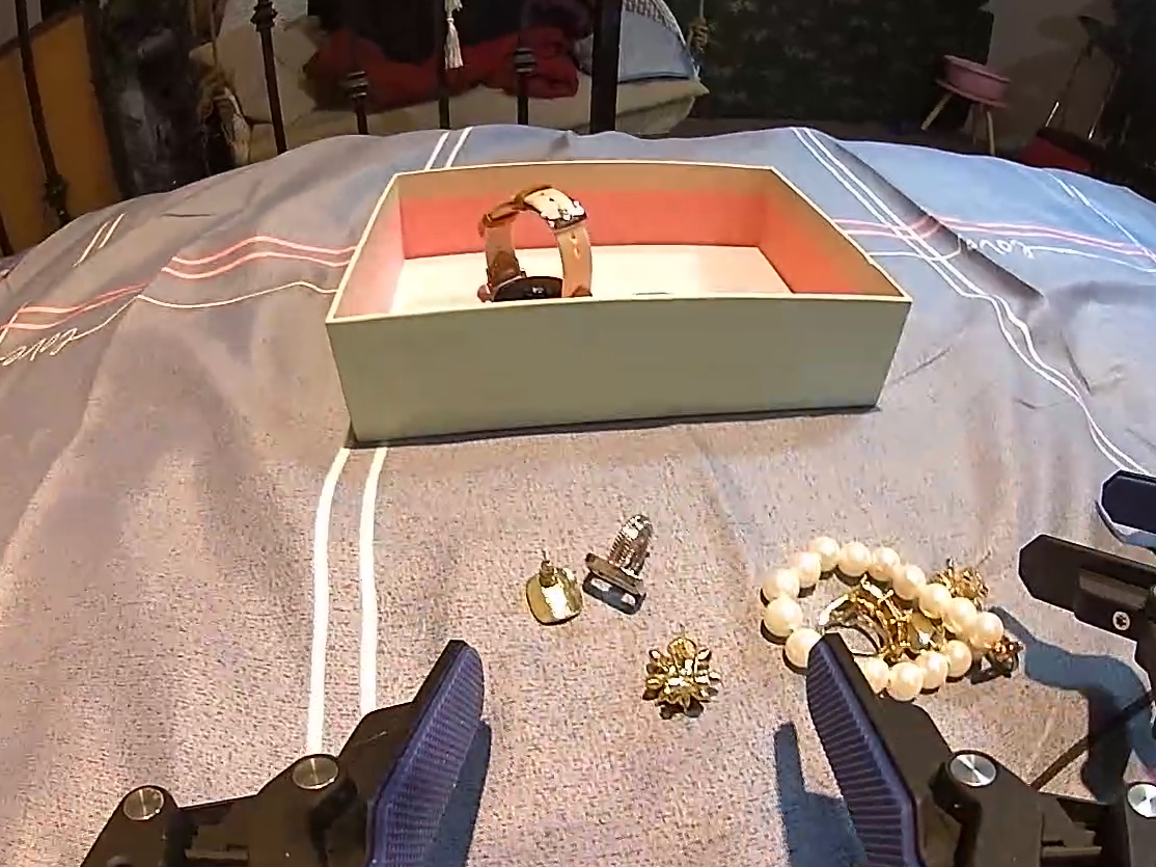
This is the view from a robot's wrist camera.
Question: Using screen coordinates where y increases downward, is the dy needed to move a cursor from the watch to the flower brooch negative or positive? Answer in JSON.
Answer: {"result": "positive"}

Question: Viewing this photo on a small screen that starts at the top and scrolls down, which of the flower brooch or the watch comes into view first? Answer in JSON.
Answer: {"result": "the watch"}

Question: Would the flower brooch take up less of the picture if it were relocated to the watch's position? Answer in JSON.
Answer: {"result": "yes"}

